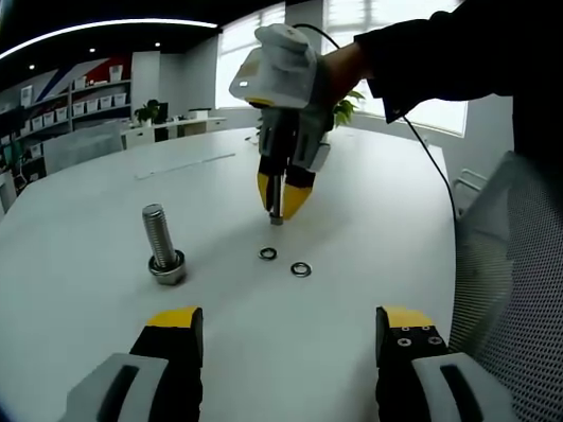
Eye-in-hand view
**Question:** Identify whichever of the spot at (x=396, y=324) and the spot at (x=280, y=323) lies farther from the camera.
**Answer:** The spot at (x=280, y=323)

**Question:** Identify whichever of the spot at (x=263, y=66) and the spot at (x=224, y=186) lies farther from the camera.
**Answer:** The spot at (x=224, y=186)

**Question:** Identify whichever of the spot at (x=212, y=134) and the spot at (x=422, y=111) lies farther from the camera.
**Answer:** The spot at (x=422, y=111)

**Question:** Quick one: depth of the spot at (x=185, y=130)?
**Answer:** 2990mm

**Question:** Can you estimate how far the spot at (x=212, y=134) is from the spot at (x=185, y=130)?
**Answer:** 2265mm

